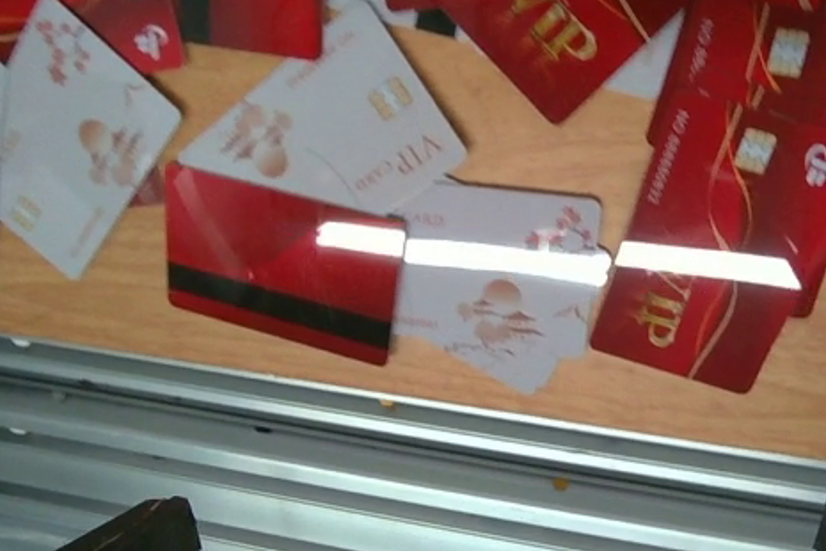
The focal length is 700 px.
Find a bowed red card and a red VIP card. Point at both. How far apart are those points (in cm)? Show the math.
Bowed red card: pixel (748, 187), depth ≈ 19.8 cm
Red VIP card: pixel (311, 274), depth ≈ 23.5 cm
Gap in the image plane ≈ 13.6 cm
Depth gap = 23.5 − 19.8 = 3.7 cm
Distance = √(gap in the image plane² + depth gap²) = √(13.6² + 3.7²) = 14.1 cm
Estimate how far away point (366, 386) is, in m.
0.252
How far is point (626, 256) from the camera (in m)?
0.213
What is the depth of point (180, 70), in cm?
21.7
